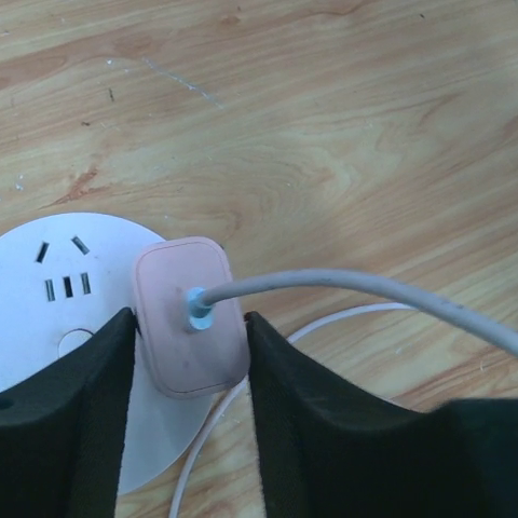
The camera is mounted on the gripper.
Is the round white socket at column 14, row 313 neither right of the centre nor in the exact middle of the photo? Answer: yes
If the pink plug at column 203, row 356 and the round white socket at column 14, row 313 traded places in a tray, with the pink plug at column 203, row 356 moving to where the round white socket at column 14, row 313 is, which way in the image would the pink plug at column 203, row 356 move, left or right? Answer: left
